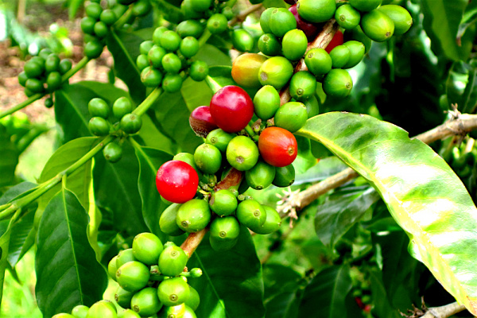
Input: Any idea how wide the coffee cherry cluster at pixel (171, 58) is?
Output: 0.035 meters.
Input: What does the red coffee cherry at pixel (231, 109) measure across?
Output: 0.015 meters.
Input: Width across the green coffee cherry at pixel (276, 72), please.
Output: 0.012 meters.
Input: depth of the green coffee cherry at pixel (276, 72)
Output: 0.246 meters.
